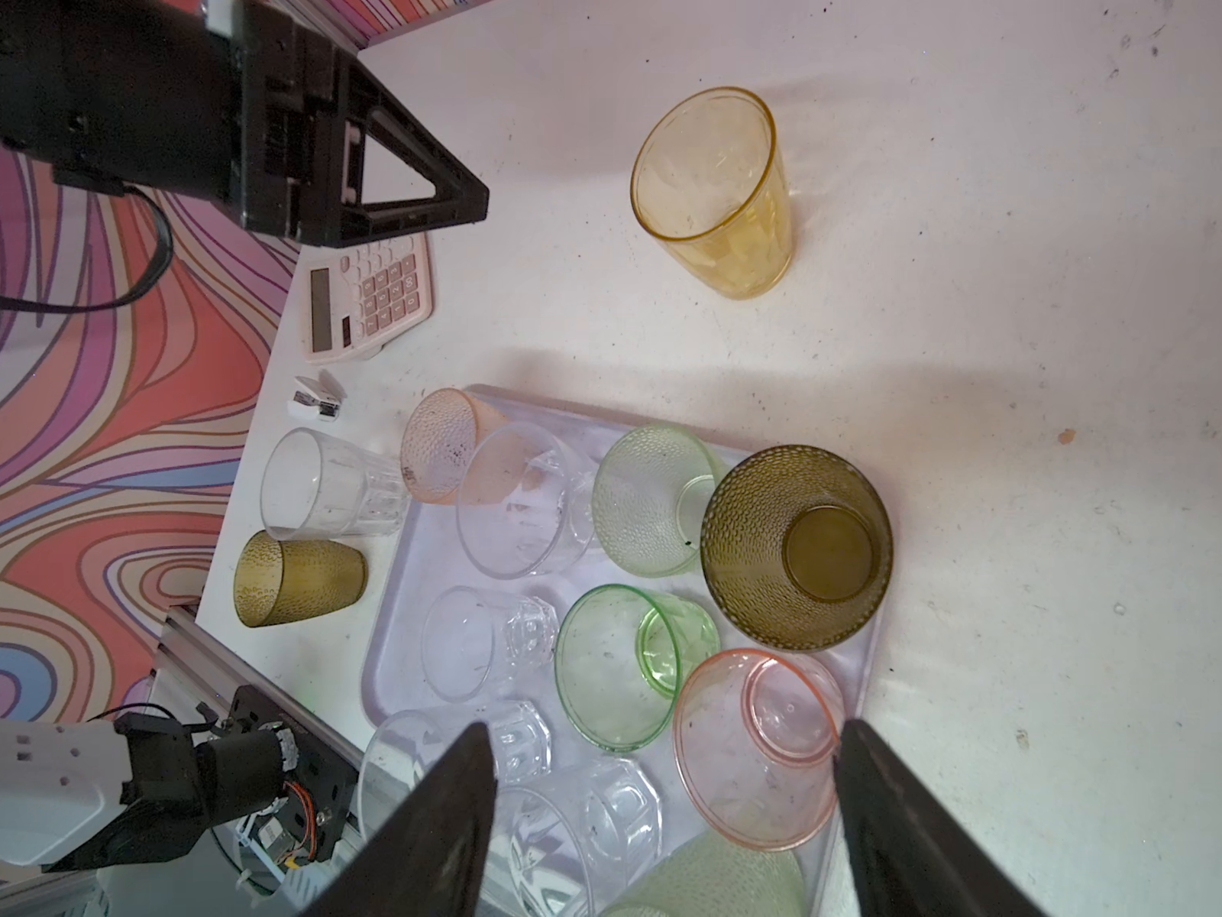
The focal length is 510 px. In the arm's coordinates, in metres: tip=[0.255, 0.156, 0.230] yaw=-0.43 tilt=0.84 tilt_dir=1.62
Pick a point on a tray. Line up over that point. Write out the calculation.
Tray: pixel (434, 568)
Where the gripper would land: (833, 650)
Error right in the picture ≈ -0.318 m
Error up in the picture ≈ 0.051 m
Picture right, in the arm's axes = (cos(yaw), sin(yaw)) = (cos(-0.43), sin(-0.43)) = (0.909, -0.417)
Picture up, in the arm's axes = (-sin(yaw), cos(yaw)) = (0.417, 0.909)
Move = error right * picture right + error up * picture up = -0.318 * (0.909, -0.417) + 0.051 * (0.417, 0.909) = (-0.268, 0.179) m
Target = tip + move = (0.255, 0.156) + (-0.268, 0.179) = (-0.013, 0.335) m
Length of the move = sqrt((-0.268)^2 + 0.179^2) = 0.322 m
Lined up before the move (within 0.02 m)? 0.322 >= 0.02, so no
